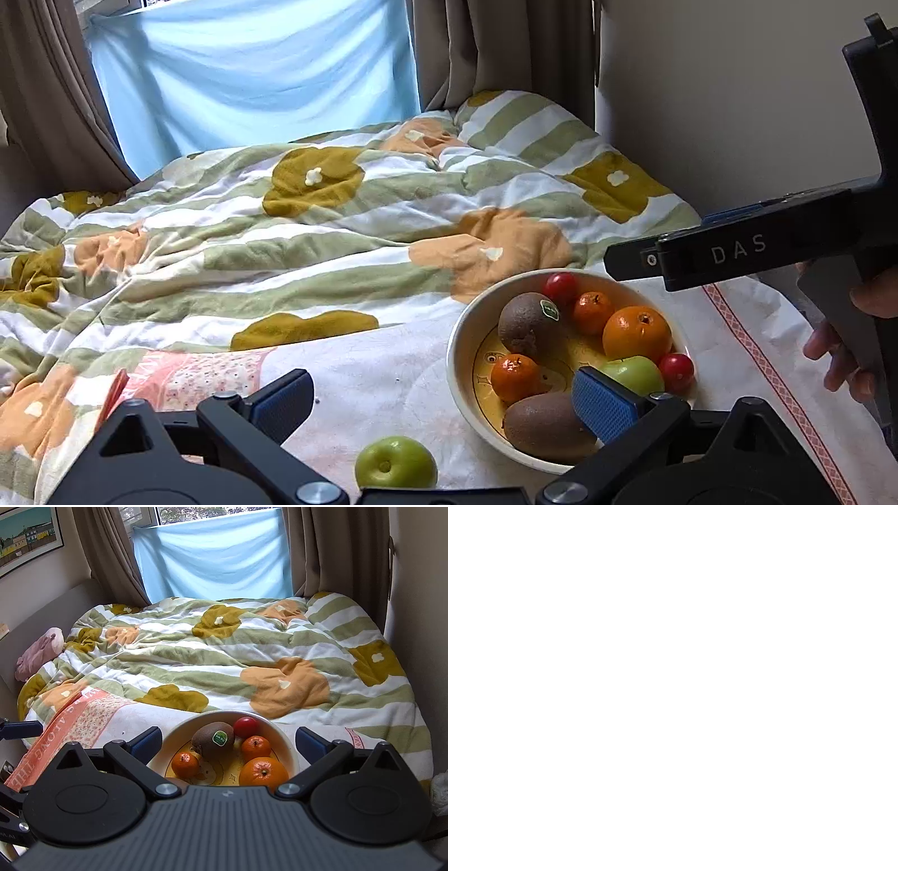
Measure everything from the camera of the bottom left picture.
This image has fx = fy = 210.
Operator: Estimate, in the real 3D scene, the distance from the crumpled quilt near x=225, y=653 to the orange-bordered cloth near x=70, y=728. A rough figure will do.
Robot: 59 cm.
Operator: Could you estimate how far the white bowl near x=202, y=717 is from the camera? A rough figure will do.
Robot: 31 cm.
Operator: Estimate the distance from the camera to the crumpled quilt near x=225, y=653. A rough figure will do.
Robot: 80 cm.
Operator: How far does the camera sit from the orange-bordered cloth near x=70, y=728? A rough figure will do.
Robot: 37 cm.
